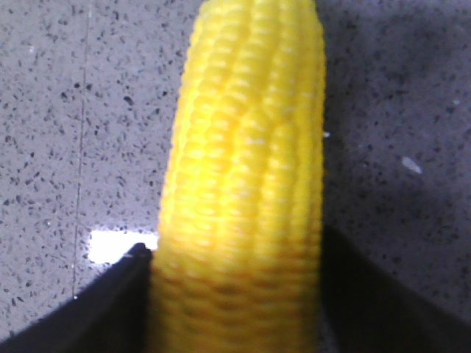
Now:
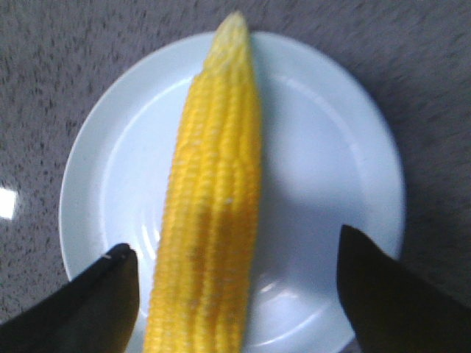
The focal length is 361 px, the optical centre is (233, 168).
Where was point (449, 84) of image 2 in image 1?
out of view
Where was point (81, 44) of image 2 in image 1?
out of view
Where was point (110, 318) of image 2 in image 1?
on the gripper
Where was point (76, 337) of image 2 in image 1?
on the gripper
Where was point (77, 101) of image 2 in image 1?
out of view
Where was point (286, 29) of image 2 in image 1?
out of view
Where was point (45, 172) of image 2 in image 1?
out of view
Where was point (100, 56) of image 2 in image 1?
out of view
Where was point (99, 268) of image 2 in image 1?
on the gripper
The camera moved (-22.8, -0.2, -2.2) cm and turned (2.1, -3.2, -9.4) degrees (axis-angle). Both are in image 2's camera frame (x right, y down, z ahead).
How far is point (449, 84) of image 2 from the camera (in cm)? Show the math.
Match in image 1: out of view, so can't triangulate
Depth by eye ≈ 18.7 cm
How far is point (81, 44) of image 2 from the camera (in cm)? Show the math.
Match in image 1: out of view, so can't triangulate
Depth by eye ≈ 23.1 cm
